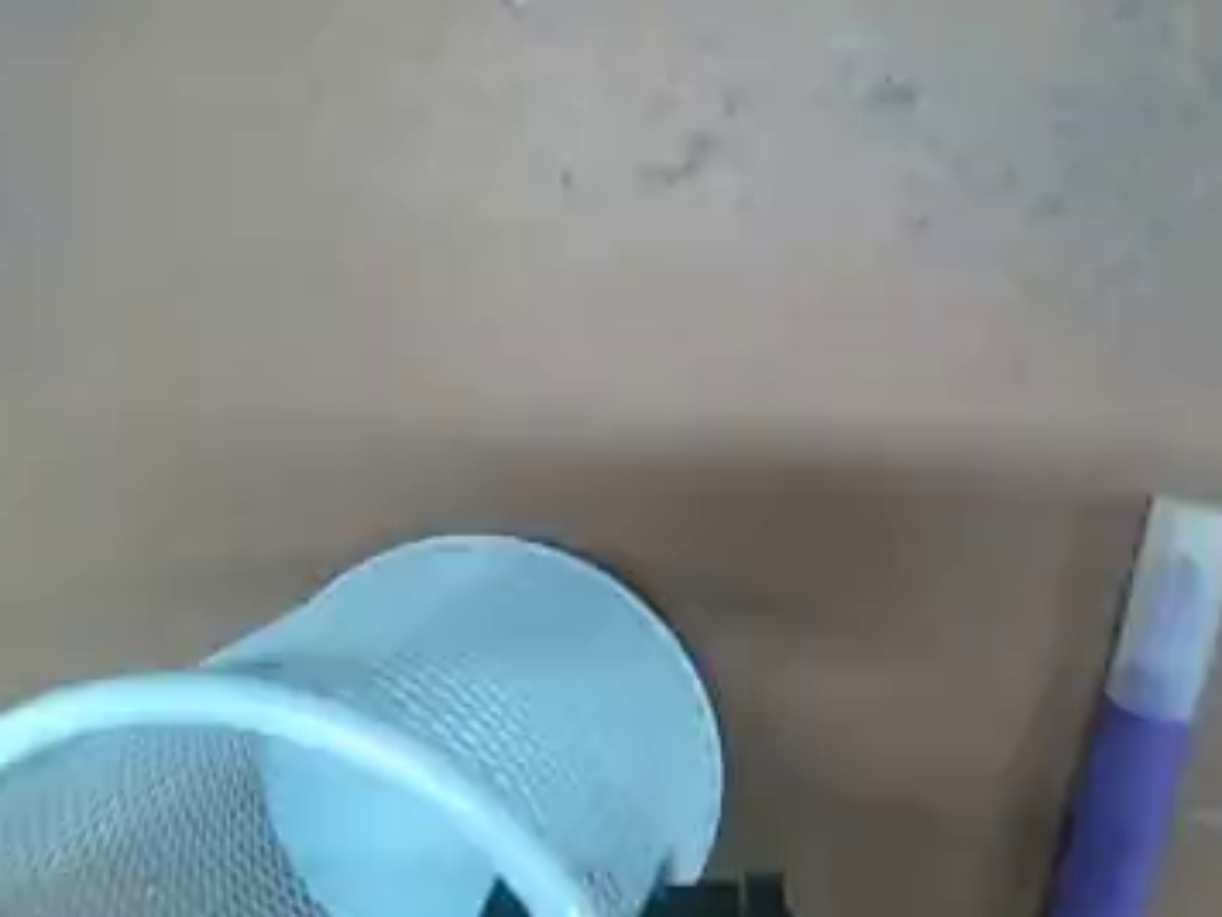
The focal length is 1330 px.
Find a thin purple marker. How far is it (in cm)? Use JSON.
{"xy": [1120, 815], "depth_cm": 22.6}
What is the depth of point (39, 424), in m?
0.23
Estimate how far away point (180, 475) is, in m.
0.23
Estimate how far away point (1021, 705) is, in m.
0.23
